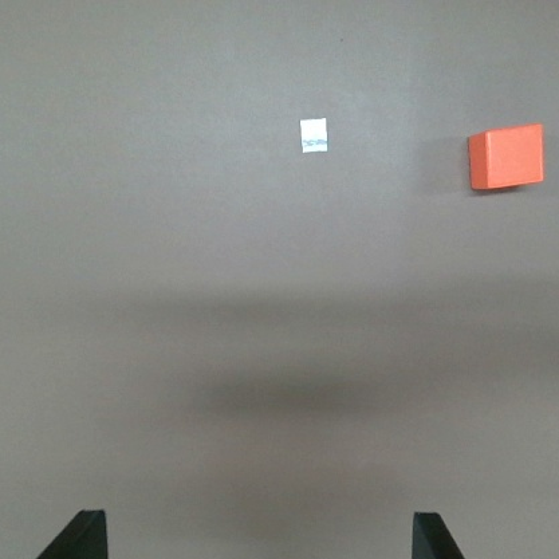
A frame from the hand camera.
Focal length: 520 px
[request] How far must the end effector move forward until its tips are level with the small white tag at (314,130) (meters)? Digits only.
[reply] 0.341
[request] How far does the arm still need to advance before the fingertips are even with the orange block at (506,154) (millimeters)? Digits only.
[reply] 302
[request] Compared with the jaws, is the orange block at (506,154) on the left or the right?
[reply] right
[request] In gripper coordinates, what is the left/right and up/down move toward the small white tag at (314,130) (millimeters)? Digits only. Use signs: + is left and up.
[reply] [-29, 217]
